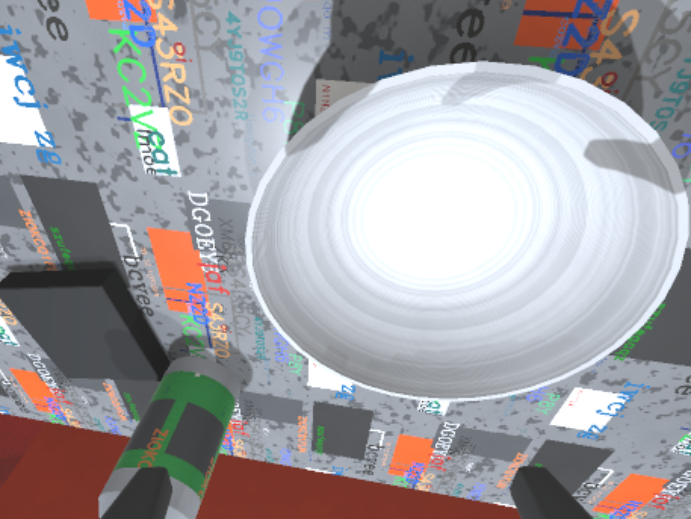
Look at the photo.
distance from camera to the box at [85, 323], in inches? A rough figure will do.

Roughly 12 inches

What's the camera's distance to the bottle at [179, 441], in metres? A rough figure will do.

Roughly 0.28 metres

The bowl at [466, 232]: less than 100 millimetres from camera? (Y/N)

N

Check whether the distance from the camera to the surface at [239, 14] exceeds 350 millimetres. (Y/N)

N

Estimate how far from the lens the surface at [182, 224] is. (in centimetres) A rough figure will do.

Roughly 26 centimetres

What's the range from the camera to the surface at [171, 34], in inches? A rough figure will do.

Roughly 8 inches

